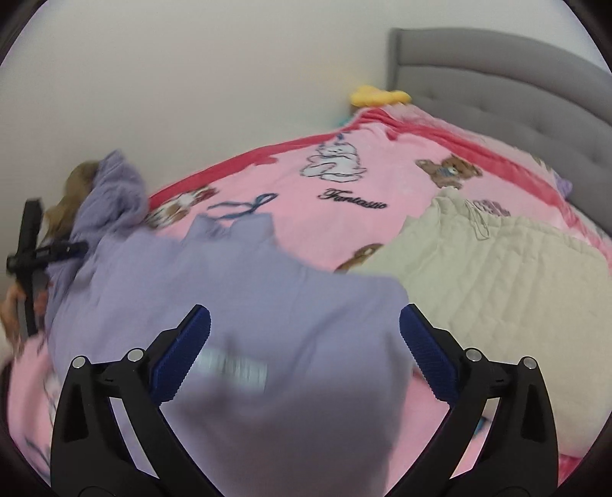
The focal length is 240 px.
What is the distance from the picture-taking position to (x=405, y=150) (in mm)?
715

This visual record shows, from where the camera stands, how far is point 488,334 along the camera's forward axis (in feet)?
0.530

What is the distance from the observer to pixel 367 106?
99.1cm

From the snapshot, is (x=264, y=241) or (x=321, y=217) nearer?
(x=264, y=241)

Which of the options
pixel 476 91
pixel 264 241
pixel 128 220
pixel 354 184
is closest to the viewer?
pixel 264 241

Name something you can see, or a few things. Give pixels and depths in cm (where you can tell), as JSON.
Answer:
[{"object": "pale label", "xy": [233, 367]}, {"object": "lilac garment", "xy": [237, 290]}, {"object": "pink blanket", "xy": [306, 198], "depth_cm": 53.7}]

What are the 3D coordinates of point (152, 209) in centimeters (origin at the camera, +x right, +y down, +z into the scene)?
(-50.7, -11.2, 65.6)

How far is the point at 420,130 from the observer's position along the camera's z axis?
0.751 meters

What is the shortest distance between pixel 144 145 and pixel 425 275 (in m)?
1.057

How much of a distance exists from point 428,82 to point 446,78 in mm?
118

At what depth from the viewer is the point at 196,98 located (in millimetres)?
768

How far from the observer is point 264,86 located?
34.73 inches

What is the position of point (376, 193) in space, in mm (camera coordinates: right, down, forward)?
(166, -117, 526)

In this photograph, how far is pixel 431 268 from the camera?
245 millimetres

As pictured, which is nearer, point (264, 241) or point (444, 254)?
point (444, 254)

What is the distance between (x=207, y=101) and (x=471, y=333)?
1.091 meters

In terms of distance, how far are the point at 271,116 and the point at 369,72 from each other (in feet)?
2.177

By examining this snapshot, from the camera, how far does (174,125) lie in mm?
783
